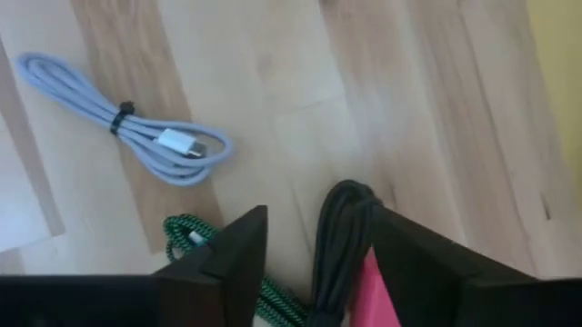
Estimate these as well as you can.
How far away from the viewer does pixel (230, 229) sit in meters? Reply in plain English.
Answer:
Roughly 0.083 meters from the viewpoint.
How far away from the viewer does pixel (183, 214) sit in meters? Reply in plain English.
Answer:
Roughly 0.166 meters from the viewpoint.
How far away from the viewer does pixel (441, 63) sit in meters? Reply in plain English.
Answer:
Roughly 0.167 meters from the viewpoint.
